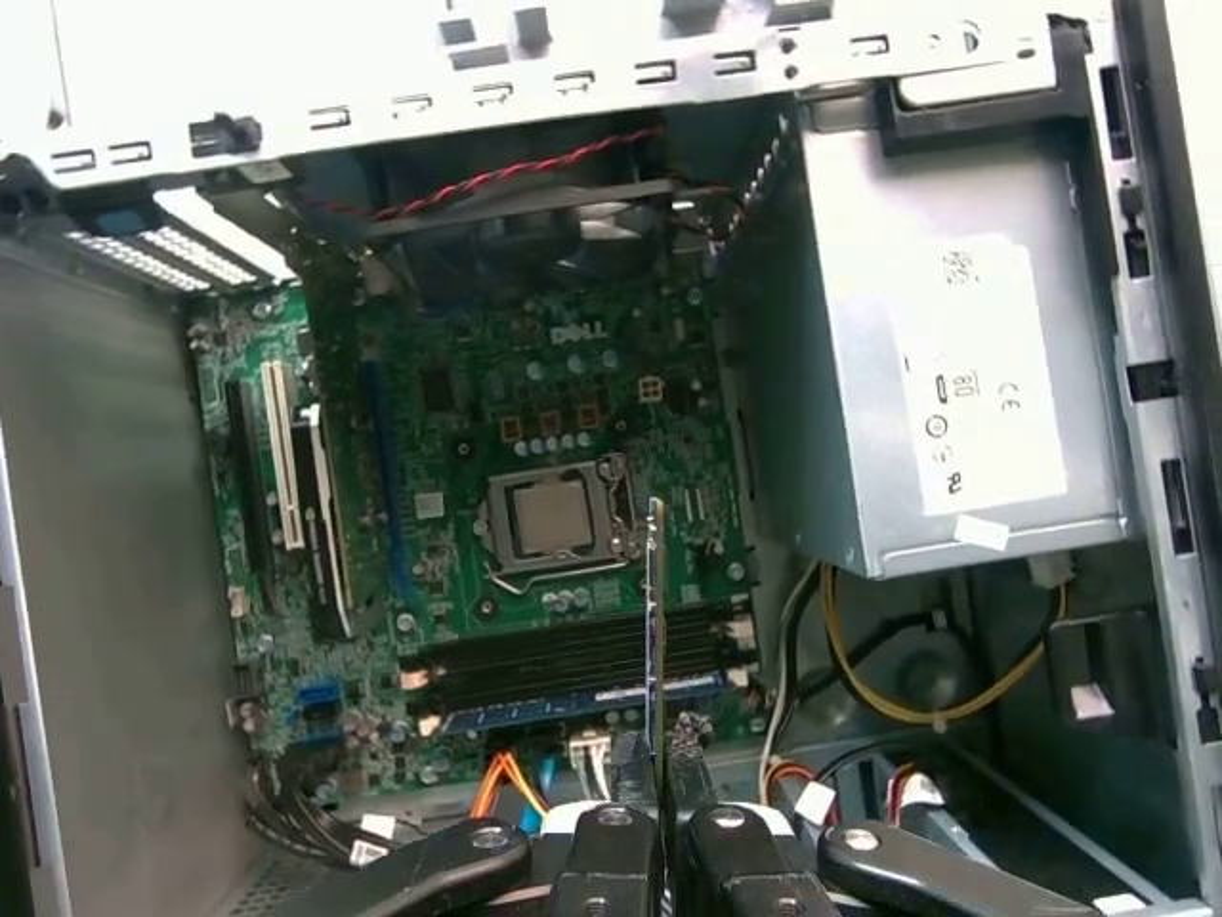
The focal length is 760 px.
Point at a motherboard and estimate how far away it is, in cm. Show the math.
Location: (440, 476)
Endpoints: (220, 532), (736, 476)
Apparent span = √((736 - 220)² + (532 - 476)²) = 519 px
Actual span ≈ 24.4 cm
Depth = focal length × actual span / apparent span = 760 × 24.4 / 519 = 35.7 cm
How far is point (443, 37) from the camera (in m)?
0.35
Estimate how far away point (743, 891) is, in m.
0.09
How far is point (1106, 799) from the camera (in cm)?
26.9
